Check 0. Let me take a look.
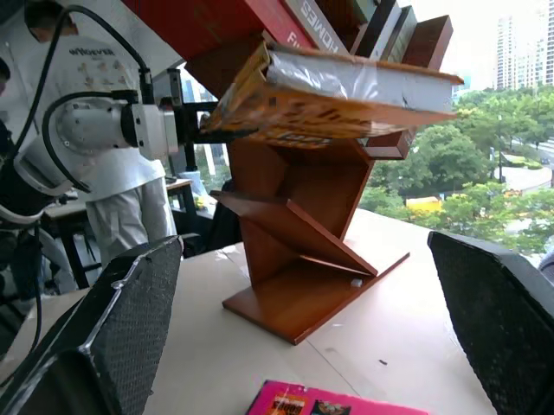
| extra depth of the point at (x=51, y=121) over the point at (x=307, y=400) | 7.8 centimeters |
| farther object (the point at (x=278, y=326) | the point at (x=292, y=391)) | the point at (x=278, y=326) |
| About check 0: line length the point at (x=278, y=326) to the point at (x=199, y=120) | 27.1 centimeters |
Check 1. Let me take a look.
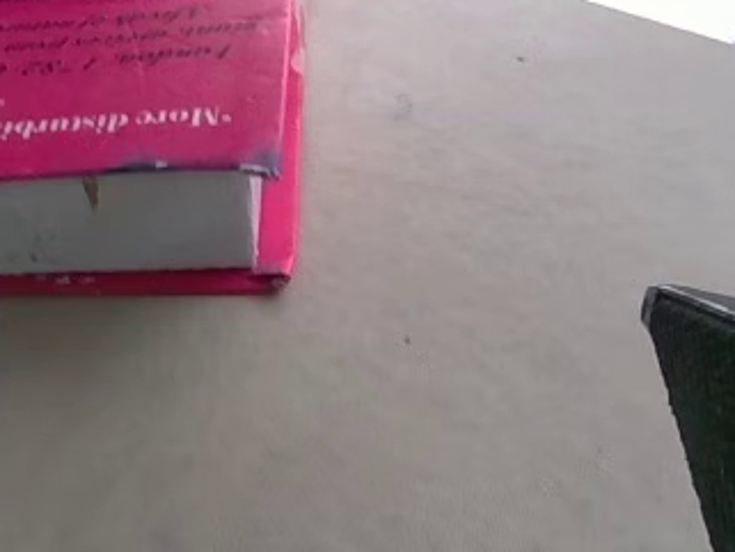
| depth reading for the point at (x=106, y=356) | 14.9 centimeters |
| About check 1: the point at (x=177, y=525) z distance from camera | 13.0 centimeters |
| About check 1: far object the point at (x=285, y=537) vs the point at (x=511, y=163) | the point at (x=511, y=163) |
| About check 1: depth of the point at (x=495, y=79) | 21.2 centimeters |
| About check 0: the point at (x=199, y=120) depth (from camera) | 35.6 centimeters |
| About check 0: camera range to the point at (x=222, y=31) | 33.7 centimeters |
